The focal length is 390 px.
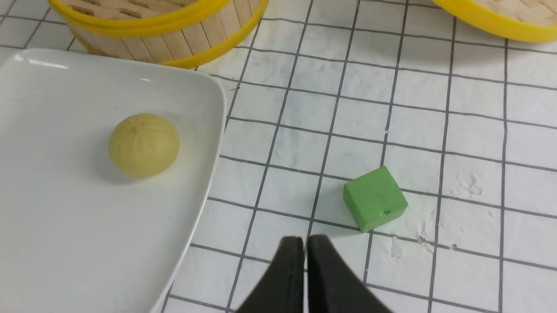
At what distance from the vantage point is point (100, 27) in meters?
0.344

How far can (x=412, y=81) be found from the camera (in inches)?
14.45

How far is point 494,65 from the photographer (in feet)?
1.200

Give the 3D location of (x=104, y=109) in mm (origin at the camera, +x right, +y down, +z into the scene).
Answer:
(-171, -51, 371)

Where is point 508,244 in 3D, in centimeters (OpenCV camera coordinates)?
(16.7, 6.1, 29.9)

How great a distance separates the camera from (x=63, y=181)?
0.344m

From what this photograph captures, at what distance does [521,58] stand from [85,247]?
416 millimetres

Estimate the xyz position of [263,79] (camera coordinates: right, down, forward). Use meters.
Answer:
(-0.022, -0.082, 0.383)

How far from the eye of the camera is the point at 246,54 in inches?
15.67

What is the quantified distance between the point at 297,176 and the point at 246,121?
0.243ft

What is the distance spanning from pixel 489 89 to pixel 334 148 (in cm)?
15.0

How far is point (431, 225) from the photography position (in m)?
0.310

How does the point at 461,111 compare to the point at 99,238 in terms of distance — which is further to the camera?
the point at 461,111

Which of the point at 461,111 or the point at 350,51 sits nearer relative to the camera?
the point at 461,111

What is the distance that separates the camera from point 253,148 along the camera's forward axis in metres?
0.353

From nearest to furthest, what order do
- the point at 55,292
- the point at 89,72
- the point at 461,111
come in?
the point at 55,292, the point at 461,111, the point at 89,72

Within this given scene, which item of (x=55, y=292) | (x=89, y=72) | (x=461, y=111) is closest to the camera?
(x=55, y=292)

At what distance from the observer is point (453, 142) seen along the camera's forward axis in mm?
337

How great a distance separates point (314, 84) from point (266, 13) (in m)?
0.105

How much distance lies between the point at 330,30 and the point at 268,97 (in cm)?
9.9

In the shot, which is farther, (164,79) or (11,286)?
(164,79)

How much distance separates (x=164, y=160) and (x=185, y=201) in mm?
38

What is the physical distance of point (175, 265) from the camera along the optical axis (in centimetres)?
29.4
